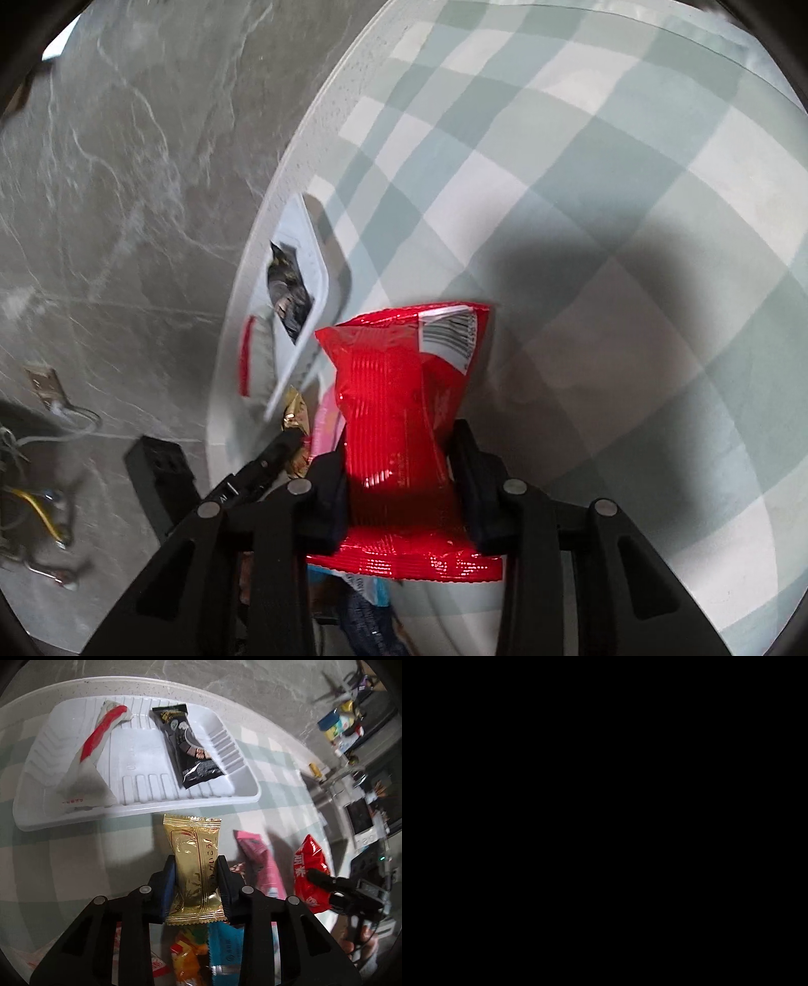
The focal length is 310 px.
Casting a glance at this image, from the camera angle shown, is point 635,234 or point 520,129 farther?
point 520,129

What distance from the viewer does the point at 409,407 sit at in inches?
3.87

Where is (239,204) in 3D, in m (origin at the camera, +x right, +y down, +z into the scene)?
(-0.210, -0.161, 0.328)

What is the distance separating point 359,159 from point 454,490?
0.298 meters

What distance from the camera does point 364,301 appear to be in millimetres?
229

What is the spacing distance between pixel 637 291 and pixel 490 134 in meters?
0.126

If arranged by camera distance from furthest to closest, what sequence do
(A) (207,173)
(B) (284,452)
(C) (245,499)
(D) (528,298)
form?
(A) (207,173) → (B) (284,452) → (C) (245,499) → (D) (528,298)

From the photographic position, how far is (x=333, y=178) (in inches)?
12.07

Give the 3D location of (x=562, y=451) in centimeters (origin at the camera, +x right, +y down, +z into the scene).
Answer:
(6.3, 4.8, 10.2)

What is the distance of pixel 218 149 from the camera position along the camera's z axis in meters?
0.260

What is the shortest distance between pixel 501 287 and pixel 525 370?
4.1 centimetres

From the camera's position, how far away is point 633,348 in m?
0.088

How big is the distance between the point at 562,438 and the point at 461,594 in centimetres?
11.5

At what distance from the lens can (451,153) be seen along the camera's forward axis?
0.175 meters

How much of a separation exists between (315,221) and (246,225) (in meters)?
0.113

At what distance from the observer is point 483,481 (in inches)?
3.05

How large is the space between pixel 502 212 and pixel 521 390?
87 mm

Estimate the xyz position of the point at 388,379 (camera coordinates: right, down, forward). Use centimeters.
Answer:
(-0.5, 1.8, 10.4)

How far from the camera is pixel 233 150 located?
271 mm

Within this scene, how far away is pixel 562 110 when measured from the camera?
0.116 m

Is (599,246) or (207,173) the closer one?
(599,246)

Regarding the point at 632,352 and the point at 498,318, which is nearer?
the point at 632,352

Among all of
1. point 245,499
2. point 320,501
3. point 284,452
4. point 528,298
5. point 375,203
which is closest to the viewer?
point 320,501
